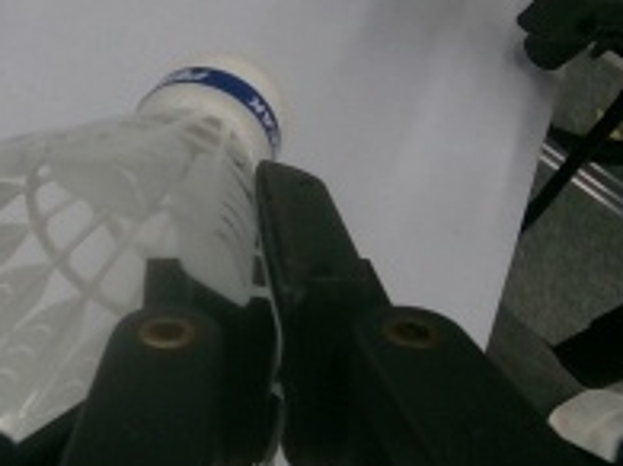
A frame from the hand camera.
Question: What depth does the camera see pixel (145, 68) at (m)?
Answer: 0.273m.

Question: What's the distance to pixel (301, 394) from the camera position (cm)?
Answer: 8.1cm.

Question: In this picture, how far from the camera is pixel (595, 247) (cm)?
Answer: 158.8cm.

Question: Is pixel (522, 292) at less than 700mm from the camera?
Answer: No.

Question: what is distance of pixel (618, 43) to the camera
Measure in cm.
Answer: 26.5cm.

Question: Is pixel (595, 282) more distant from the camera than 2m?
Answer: No.

